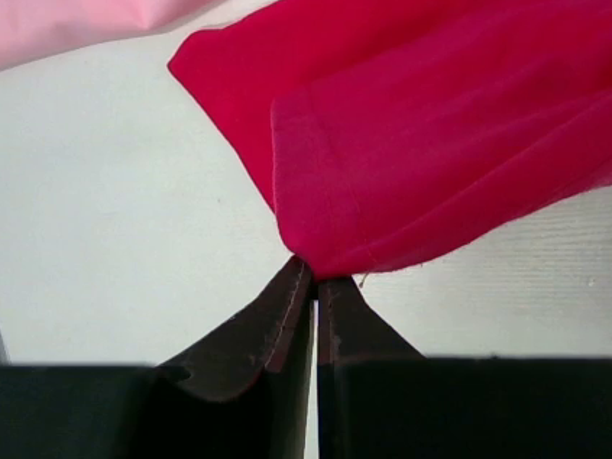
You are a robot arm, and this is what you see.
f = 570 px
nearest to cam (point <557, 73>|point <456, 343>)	point <557, 73>
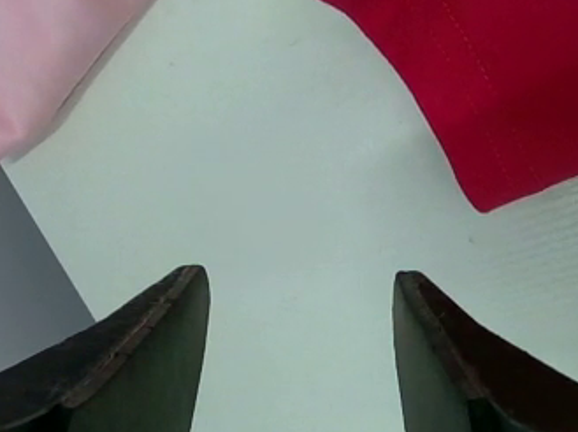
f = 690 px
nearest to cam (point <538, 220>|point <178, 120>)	point <538, 220>
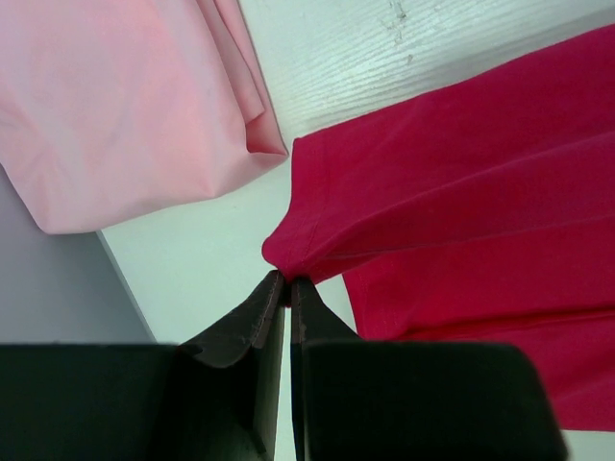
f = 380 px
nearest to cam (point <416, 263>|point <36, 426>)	point <36, 426>
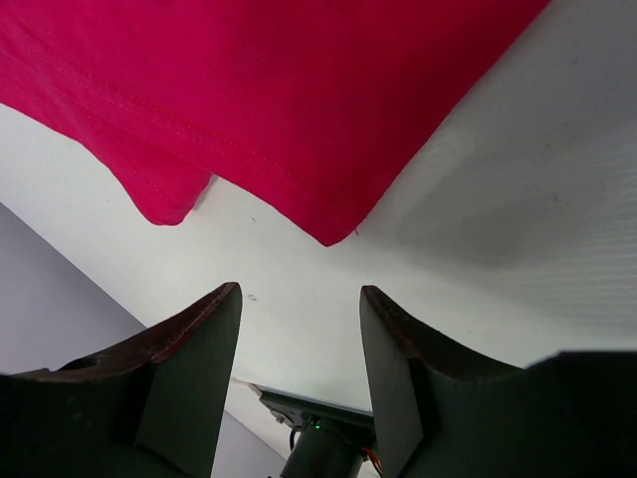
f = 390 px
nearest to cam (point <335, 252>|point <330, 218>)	point <330, 218>
